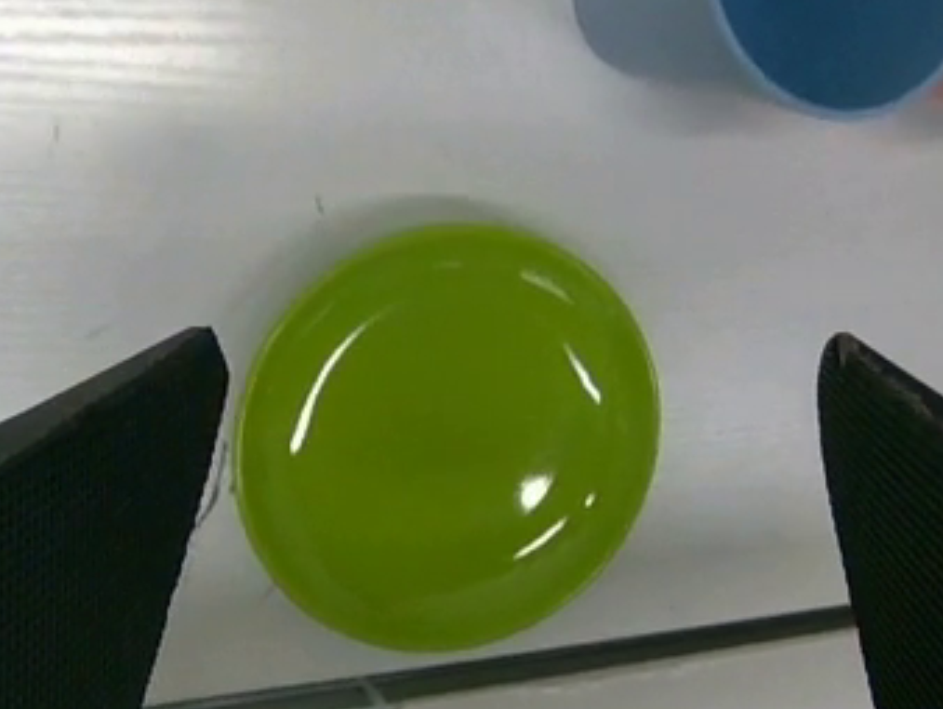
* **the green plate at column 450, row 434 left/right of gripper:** left
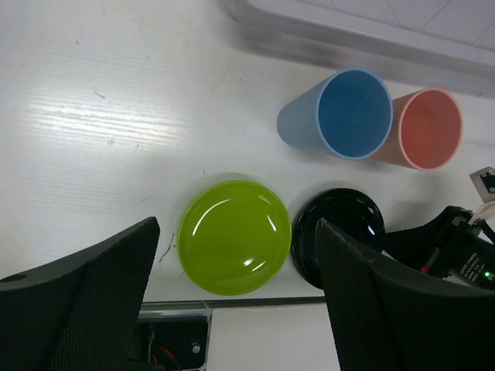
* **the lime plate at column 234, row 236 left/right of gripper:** left
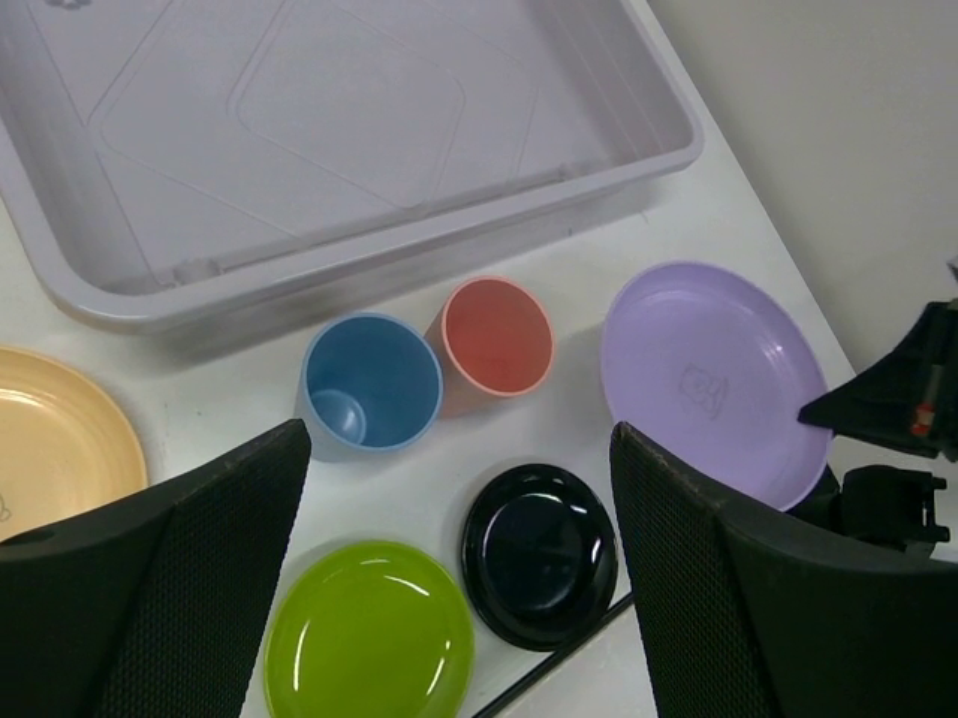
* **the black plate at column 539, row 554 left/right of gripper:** right
